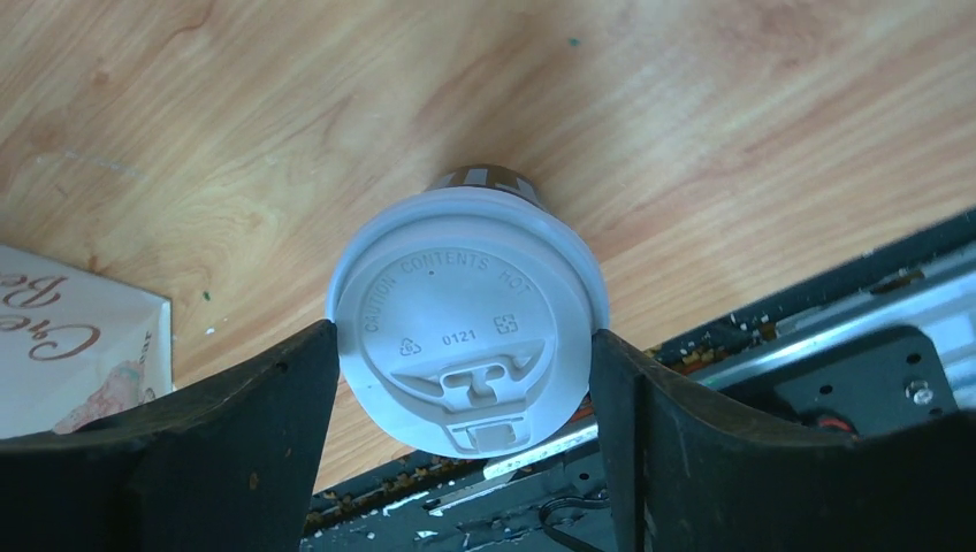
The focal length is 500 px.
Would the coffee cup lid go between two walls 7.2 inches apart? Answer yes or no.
yes
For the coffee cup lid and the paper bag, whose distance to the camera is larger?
the paper bag
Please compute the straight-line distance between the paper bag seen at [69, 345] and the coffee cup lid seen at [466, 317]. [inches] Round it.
8 inches
